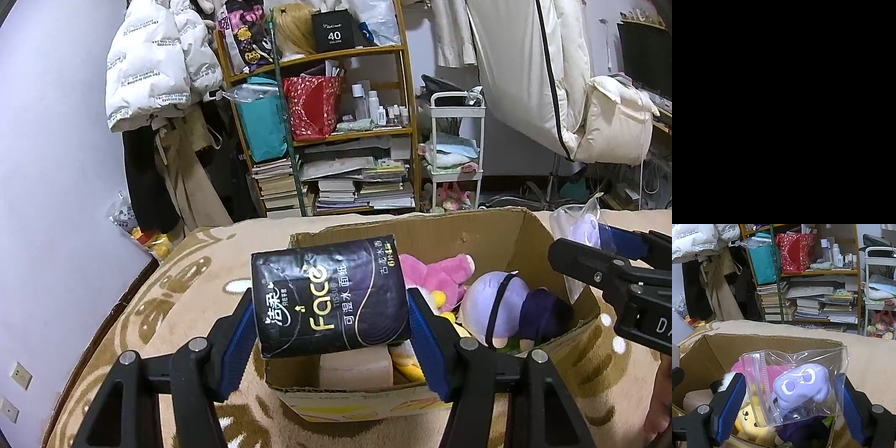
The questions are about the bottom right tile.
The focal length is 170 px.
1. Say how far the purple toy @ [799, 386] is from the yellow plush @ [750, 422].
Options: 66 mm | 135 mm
135 mm
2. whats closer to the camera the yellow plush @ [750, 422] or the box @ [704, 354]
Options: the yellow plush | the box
the yellow plush
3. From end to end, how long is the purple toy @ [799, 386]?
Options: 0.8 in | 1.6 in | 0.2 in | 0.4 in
1.6 in
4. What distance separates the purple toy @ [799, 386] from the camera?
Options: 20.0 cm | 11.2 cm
11.2 cm
